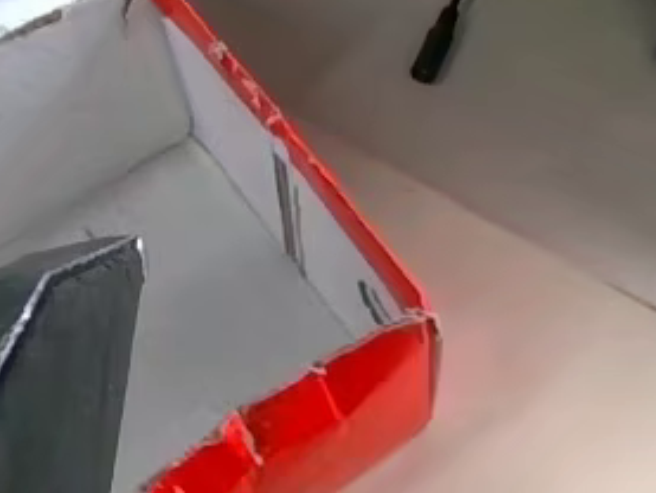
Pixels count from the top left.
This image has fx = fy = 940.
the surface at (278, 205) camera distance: 0.30 m
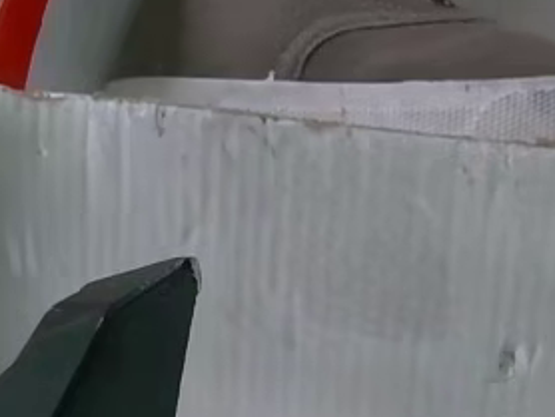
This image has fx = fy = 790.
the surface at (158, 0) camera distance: 0.24 m
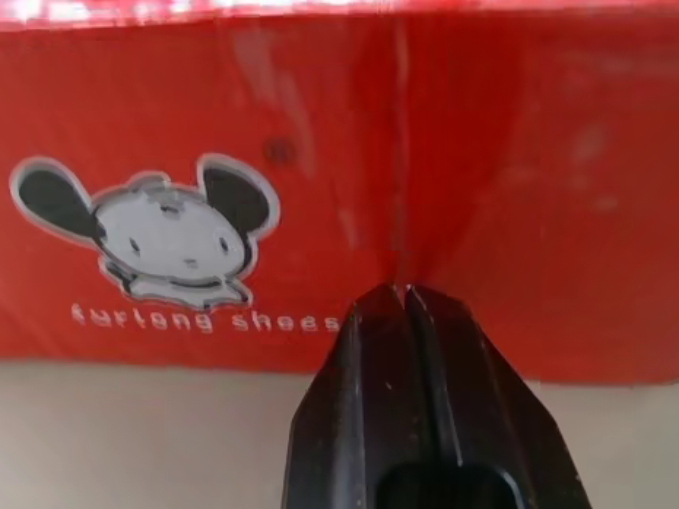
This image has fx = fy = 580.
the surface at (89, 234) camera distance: 0.09 m
